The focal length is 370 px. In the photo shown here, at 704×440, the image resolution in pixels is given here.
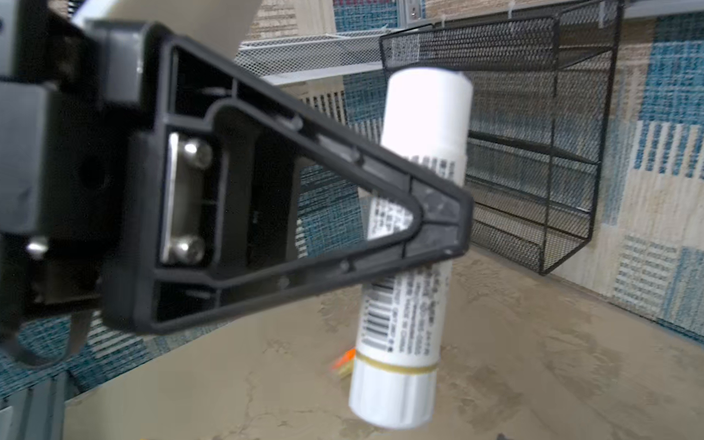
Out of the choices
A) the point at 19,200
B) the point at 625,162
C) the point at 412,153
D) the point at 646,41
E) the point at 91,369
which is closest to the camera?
the point at 19,200

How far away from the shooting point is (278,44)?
631 mm

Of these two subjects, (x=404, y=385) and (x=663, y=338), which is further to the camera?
(x=663, y=338)

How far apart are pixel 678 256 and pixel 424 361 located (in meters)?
0.563

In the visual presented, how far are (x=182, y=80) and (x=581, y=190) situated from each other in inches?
23.21

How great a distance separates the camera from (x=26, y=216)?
74 millimetres

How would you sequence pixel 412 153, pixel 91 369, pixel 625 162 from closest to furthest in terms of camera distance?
pixel 412 153, pixel 625 162, pixel 91 369

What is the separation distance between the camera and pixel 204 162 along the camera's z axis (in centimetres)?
9.2

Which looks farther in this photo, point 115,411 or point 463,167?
point 115,411

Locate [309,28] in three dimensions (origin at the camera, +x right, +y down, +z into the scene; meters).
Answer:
(-0.069, -0.306, 0.676)

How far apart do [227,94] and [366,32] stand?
0.699 meters

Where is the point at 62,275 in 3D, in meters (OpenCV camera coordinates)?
(-0.064, 0.012, 0.087)

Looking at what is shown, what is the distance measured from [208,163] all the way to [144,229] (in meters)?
0.020

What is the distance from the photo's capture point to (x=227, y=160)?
0.095 m

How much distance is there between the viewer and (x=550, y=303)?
551 mm

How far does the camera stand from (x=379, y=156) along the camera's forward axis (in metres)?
0.090

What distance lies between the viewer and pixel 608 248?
54.0cm

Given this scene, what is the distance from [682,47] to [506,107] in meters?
0.239

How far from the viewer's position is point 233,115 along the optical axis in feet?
0.304

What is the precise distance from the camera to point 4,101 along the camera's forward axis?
75mm

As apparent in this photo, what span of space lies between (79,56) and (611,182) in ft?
2.032

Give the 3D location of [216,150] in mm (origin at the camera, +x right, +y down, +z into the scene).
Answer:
(-32, -15, 94)

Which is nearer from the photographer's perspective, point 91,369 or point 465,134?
point 465,134
